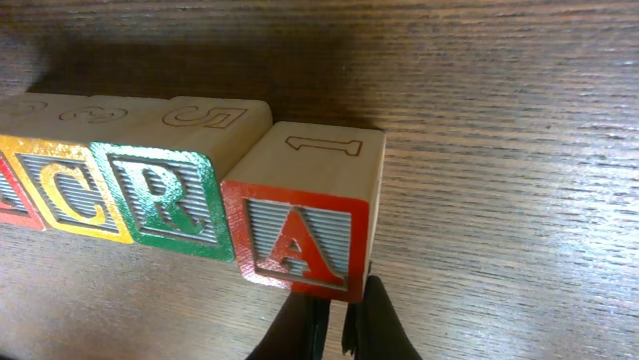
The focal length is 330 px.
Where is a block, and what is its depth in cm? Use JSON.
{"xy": [301, 188], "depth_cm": 6.1}
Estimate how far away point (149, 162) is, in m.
0.068
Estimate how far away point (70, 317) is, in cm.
20.6
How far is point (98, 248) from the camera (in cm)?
15.2
